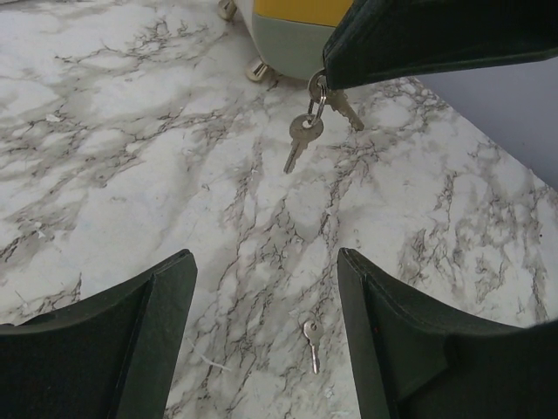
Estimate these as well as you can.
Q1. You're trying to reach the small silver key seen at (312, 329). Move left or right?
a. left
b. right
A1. b. right

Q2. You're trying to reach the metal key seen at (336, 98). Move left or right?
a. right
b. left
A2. a. right

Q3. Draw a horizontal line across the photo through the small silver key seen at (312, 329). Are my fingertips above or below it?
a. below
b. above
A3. b. above

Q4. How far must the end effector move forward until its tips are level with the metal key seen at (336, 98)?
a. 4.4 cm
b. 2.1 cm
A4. a. 4.4 cm

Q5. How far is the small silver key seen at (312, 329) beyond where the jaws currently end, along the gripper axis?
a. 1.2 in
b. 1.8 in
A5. a. 1.2 in

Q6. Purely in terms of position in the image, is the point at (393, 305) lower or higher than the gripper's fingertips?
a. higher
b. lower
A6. b. lower

